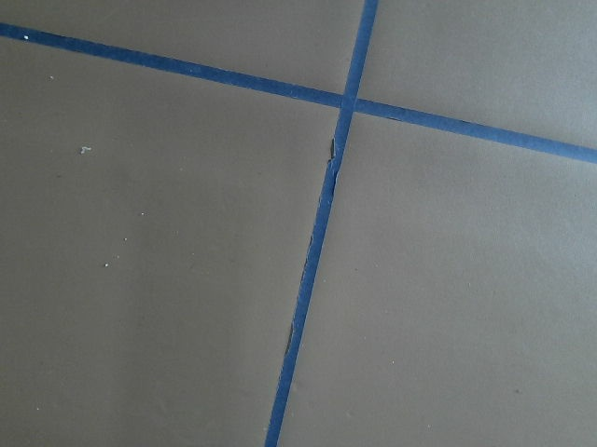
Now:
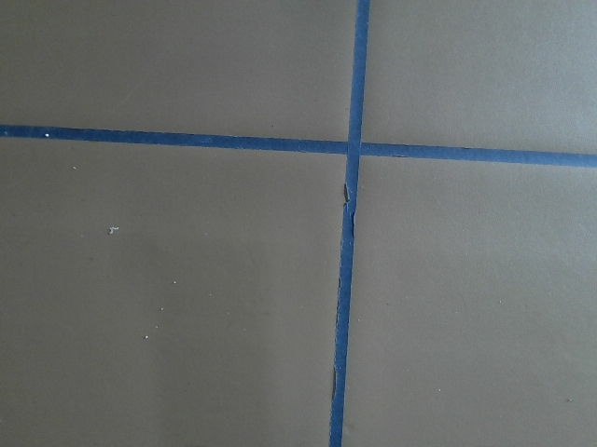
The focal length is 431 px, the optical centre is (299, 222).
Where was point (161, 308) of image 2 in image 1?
[125, 238]
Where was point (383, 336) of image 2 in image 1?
[346, 301]
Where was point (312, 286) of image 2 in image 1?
[282, 239]
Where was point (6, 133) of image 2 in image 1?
out of view
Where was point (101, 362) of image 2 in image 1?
[57, 283]
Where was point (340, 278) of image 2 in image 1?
[312, 236]
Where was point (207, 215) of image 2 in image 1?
[185, 150]
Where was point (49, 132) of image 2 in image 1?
[29, 35]
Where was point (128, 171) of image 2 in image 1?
[107, 90]
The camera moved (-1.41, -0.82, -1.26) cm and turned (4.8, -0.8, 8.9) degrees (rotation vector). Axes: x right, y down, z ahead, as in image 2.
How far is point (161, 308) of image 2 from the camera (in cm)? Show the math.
In image 1: (125, 238)
Lens distortion: small
With the camera's turn undone = (125, 238) rotated by (-4.8, 0.8, -8.9) degrees = (138, 300)
Shift in x = 138 − 161 = -23 px
Pixels from centre = 138 − 299 = -161 px
Depth = (focal length × move right − pixels from centre × move ahead) ÷ shift = (431 × (-1.41) − (-161) × (-1.26)) ÷ (-23) = (-607.71 − 202.86) ÷ (-23) = -810.57 ÷ (-23) = 35.2 cm
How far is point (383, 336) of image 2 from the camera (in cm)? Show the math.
In image 1: (346, 301)
Lens distortion: small
With the camera's turn undone = (346, 301) rotated by (-4.8, 0.8, -8.9) degrees = (368, 330)
Shift in x = 368 − 383 = -15 px
Pixels from centre = 368 − 299 = 69 px
Depth = (focal length × move right − pixels from centre × move ahead) ÷ shift = (431 × (-1.41) − 69 × (-1.26)) ÷ (-15) = (-607.71 − (-86.94)) ÷ (-15) = -520.77 ÷ (-15) = 34.7 cm
